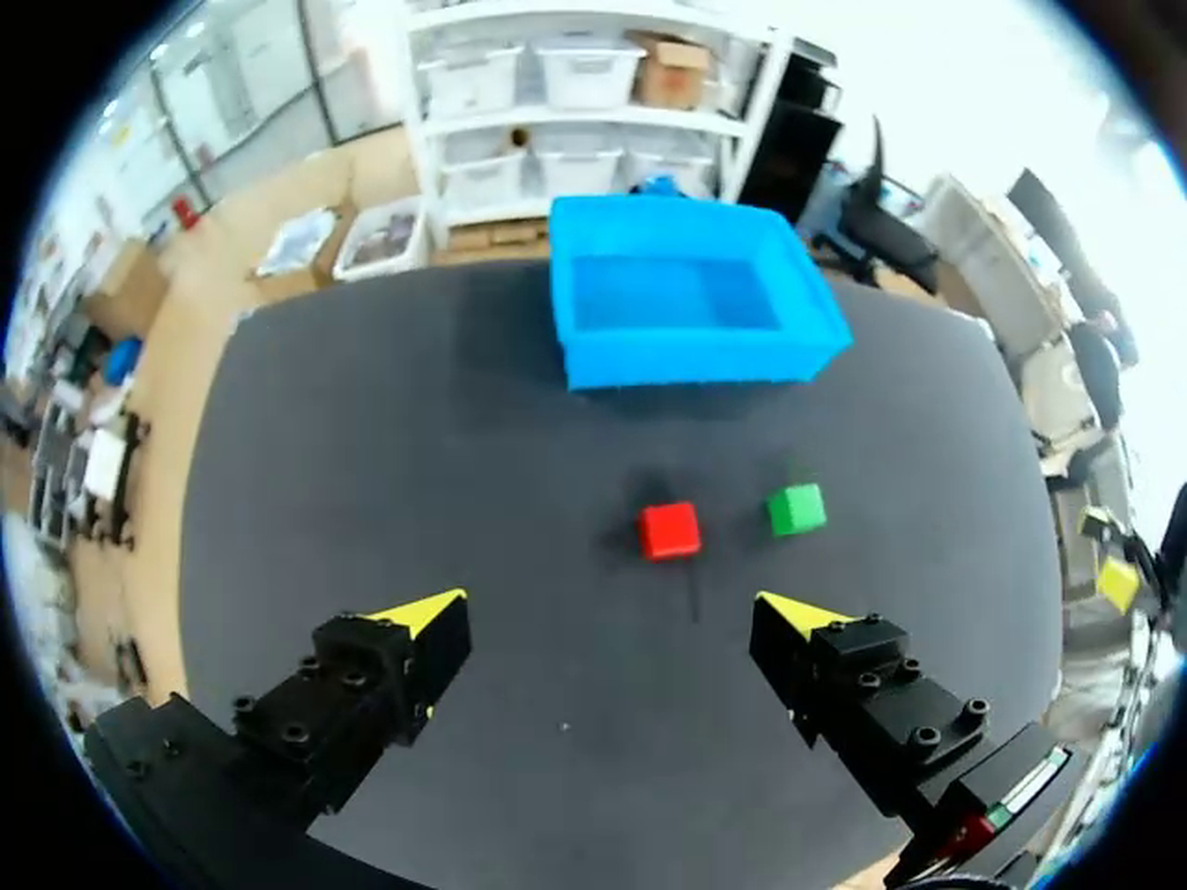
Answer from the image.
Q: Before I do anything, I need to know how wide the red cube at (670, 531) is.
(A) 7.0 cm
(B) 3.8 cm
A: (B)
Q: Is it the box or the green cube at (796, 508) that's closer to the camera?
(A) the box
(B) the green cube
A: (B)
Q: Distance from the box at (685, 293) to the red cube at (670, 531)?
(A) 23.0 cm
(B) 38.9 cm
A: (A)
